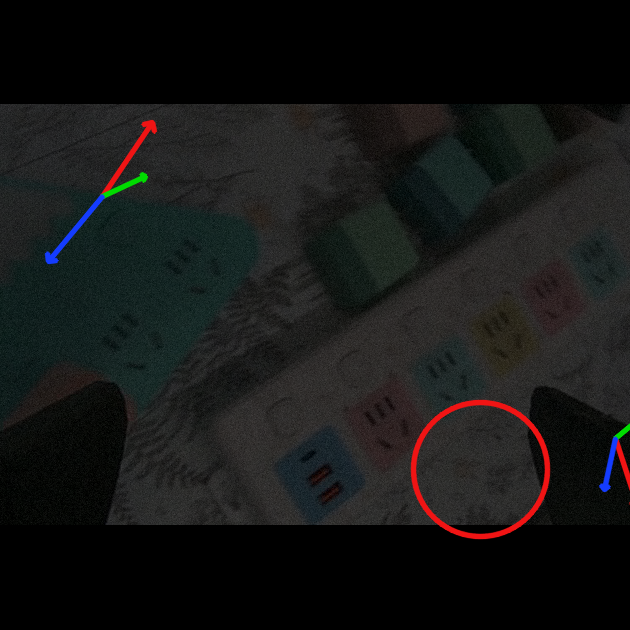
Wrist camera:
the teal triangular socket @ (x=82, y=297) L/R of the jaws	Left.
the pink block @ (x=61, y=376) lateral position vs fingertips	Left: 4.0 inches.
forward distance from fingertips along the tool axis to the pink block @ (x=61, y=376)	2.5 inches.
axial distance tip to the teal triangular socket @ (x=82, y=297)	3.6 inches.
